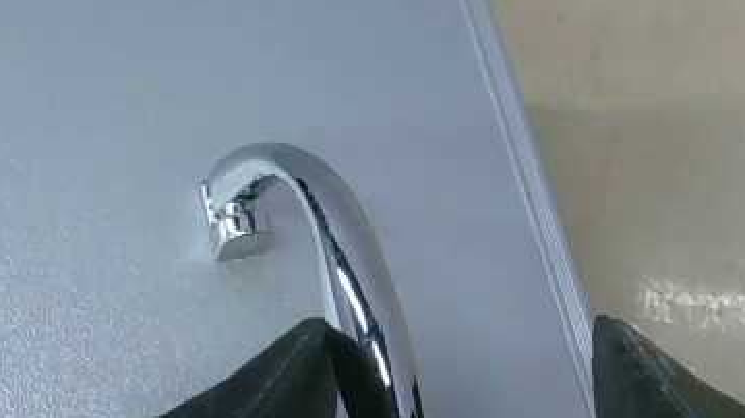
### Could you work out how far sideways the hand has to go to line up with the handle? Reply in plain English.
Around 1.4 centimetres to the left.

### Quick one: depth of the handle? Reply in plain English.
Depth: 12.6 centimetres.

